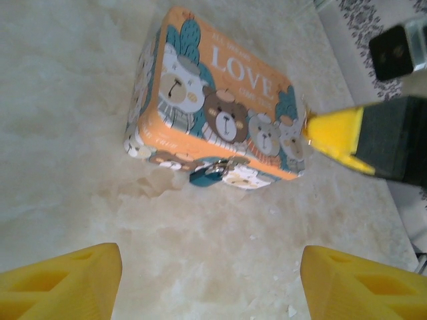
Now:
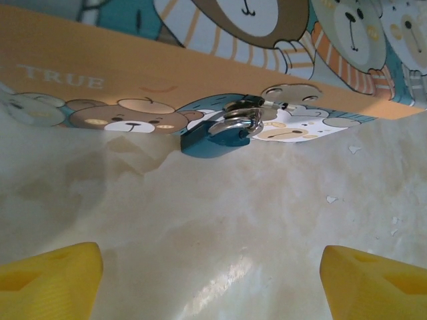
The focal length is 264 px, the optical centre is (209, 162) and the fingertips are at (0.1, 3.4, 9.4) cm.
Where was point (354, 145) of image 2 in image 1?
[273, 209]
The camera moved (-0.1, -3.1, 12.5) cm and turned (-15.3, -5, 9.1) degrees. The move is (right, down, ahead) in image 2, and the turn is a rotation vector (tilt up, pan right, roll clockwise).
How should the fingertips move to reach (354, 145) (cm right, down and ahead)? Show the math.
In image 1: (273, 209)
Lens distortion: small
With the camera's turn undone = (273, 209) rotated by (15.3, 5, -9.1) degrees = (299, 126)
Disparity in x = 299 - 354 = -55 px
Pixels from centre = 299 - 209 = 90 px
Depth = (focal length · move right - pixels from centre · move ahead) / disparity = (264 · (-0.1) - 90 · 12.5) / (-55) = (-26.4 - 1125) / (-55) = -1151.4 / (-55) = 20.9 cm
Right of the camera ≈ 11.7 cm
Down from the camera ≈ -1.4 cm
Offset = (right, down, depth) - fingertips = (11.7, -1.4, 20.9) - (0.1, 3.4, 9.4) = (11.6, -4.8, 11.5) cm
Is that point where the fingertips would close? no
